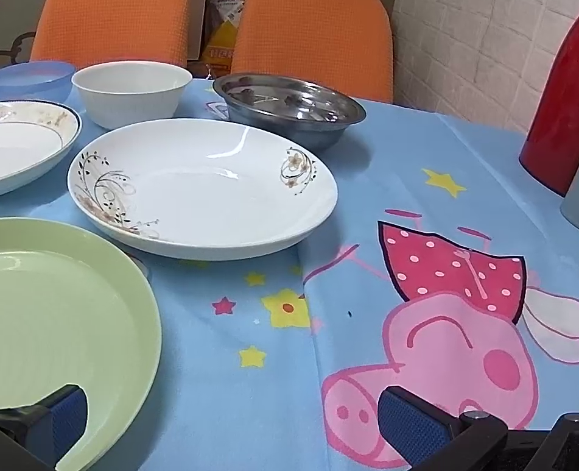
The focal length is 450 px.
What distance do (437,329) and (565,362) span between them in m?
0.10

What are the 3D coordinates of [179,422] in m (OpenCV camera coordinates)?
(-0.045, 0.077, 0.174)

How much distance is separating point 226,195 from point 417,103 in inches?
38.24

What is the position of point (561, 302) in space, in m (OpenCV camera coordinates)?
(0.209, 0.045, 0.301)

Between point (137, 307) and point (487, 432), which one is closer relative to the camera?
point (487, 432)

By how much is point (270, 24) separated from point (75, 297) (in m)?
0.87

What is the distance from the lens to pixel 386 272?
28.9 cm

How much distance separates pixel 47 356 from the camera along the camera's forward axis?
0.18 m

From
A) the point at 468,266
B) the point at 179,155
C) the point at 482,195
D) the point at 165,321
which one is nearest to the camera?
the point at 165,321

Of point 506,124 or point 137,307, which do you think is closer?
point 137,307

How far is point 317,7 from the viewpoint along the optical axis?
0.94 meters

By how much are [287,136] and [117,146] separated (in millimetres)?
140

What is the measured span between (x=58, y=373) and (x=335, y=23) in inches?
38.21

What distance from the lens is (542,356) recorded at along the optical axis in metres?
0.25

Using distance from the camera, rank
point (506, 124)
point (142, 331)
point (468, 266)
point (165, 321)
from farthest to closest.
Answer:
point (506, 124), point (468, 266), point (165, 321), point (142, 331)

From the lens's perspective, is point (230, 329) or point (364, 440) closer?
point (364, 440)

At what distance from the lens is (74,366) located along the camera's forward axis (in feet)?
0.60

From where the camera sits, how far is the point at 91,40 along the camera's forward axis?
0.86 m

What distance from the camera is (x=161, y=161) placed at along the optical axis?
1.110ft

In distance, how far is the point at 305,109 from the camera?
1.466 feet

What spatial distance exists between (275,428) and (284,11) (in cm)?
94.5

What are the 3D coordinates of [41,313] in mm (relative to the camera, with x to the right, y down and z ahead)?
(-124, 38, 203)

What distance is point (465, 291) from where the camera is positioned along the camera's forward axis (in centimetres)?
28.6
